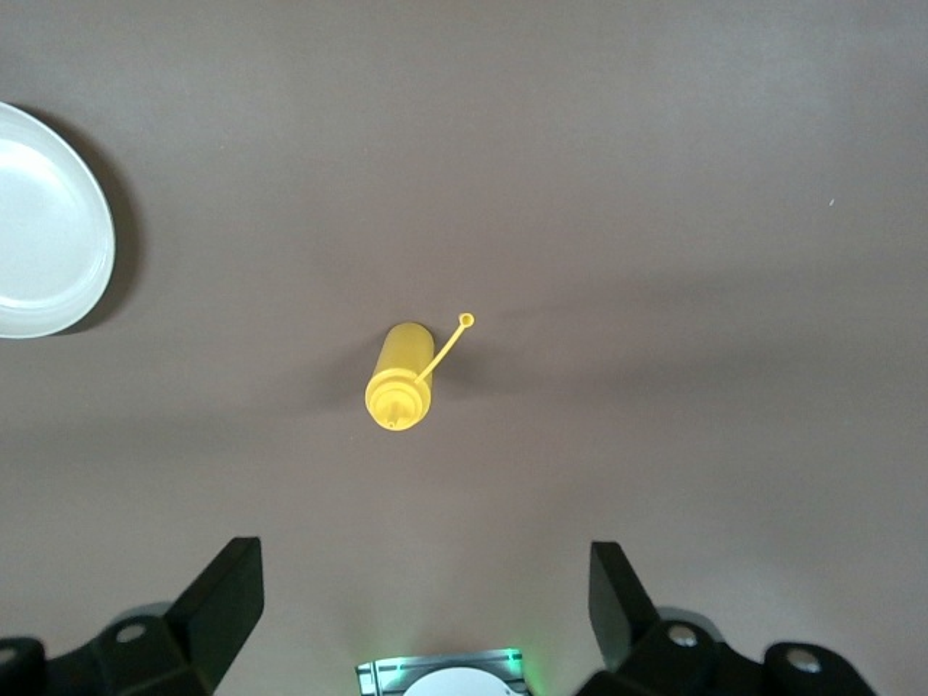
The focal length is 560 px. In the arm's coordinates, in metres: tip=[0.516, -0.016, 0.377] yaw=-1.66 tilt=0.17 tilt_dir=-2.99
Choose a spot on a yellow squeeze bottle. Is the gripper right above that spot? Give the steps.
Yellow squeeze bottle: at (398, 395)
Spot straight below the gripper: (436, 303)
Gap right in the picture ≈ -0.027 m
Gap up in the picture ≈ -0.036 m
Picture right, in the arm's axes = (cos(yaw), sin(yaw)) = (cos(-1.66), sin(-1.66)) = (-0.089, -0.996)
Picture up, in the arm's axes = (-sin(yaw), cos(yaw)) = (0.996, -0.089)
Move = gap right × picture right + gap up × picture up = -0.027 × (-0.089, -0.996) + (-0.036) × (0.996, -0.089) = (-0.033, 0.030) m
New position = tip + move = (0.516, -0.016) + (-0.033, 0.030) = (0.483, 0.014) m
Distance to move = √((-0.033)² + 0.030²) = 0.045 m
Lined up (within 0.02 m)? 0.045 ≥ 0.02, so no
